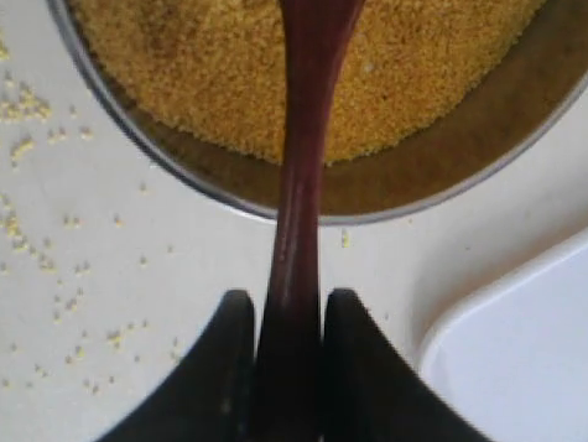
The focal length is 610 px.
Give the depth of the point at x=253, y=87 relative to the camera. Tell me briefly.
Looks like 14.0 centimeters.
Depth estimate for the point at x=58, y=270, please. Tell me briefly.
Around 19.0 centimeters.
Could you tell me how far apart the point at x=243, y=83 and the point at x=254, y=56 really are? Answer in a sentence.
They're about 0.7 centimeters apart.
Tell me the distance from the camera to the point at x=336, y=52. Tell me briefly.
Somewhere near 10.8 centimeters.
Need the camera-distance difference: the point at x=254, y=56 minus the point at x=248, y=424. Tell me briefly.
3.4 centimeters more distance.
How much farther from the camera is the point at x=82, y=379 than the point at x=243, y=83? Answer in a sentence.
That's about 7.4 centimeters.
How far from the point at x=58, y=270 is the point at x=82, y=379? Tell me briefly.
Best guess: 4.4 centimeters.
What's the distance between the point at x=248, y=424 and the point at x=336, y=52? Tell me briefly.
Approximately 6.5 centimeters.
